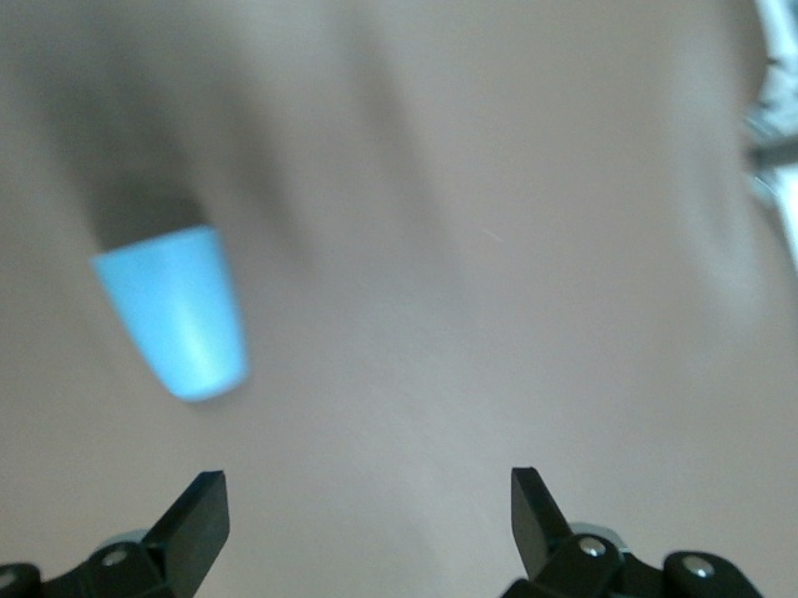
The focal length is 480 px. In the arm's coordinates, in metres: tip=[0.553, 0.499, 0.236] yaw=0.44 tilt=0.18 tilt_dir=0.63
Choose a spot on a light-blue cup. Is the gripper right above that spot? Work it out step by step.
Light-blue cup: at (167, 283)
Where the gripper would land: (334, 352)
Gap right in the picture: about -0.106 m
Gap up in the picture: about 0.061 m
Picture right, in the arm's axes = (cos(yaw), sin(yaw)) = (cos(0.44), sin(0.44)) = (0.905, 0.426)
Picture up, in the arm's axes = (-sin(yaw), cos(yaw)) = (-0.426, 0.905)
Move = gap right * picture right + gap up * picture up = -0.106 * (0.905, 0.426) + 0.061 * (-0.426, 0.905) = (-0.122, 0.010) m
New position = tip + move = (0.553, 0.499) + (-0.122, 0.010) = (0.431, 0.509) m
Length of the move = sqrt((-0.122)^2 + 0.010^2) = 0.122 m
Lined up (within 0.02 m)? 0.122 >= 0.02, so no
